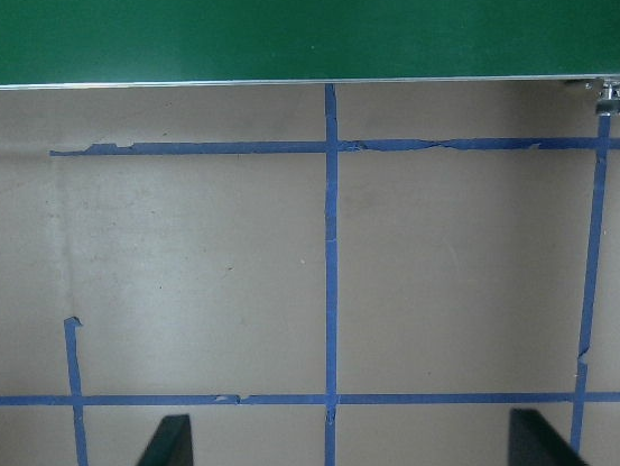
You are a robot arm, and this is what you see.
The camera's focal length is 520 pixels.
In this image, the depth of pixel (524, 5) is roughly 14.6 inches.
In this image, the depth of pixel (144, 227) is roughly 18.6 inches.
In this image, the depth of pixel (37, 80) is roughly 14.9 inches.
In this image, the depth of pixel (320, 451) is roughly 20.1 inches.
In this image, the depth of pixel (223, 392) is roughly 19.7 inches.
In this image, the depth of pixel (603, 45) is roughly 14.7 inches.
